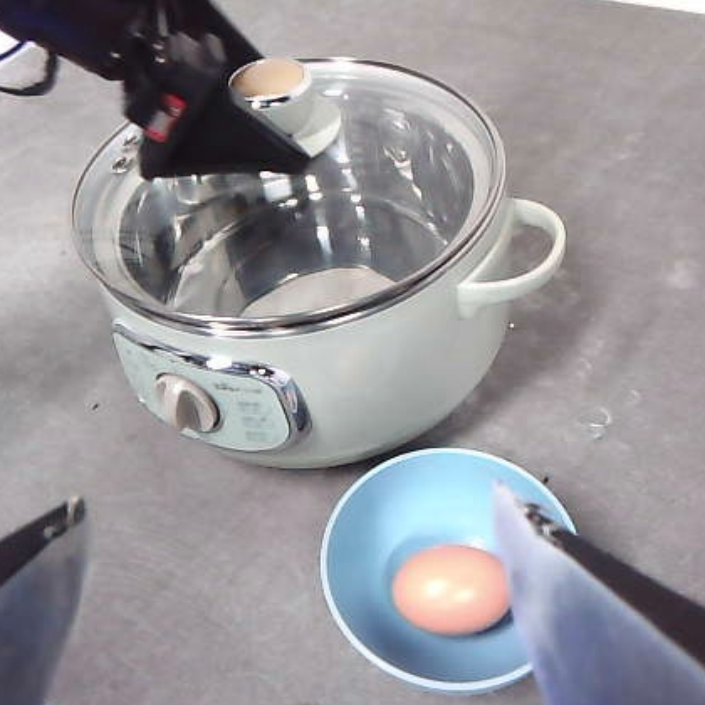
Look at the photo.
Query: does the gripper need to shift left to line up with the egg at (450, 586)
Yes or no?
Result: no
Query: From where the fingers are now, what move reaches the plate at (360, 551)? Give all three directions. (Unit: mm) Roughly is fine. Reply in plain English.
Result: The fingertips need to go 32mm to the right, 154mm down and 214mm forward.
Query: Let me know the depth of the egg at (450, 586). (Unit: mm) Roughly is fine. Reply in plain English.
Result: Roughly 363mm from the viewpoint.
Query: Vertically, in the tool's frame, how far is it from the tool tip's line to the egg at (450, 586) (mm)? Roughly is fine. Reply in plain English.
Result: Shift 155mm down to line up.
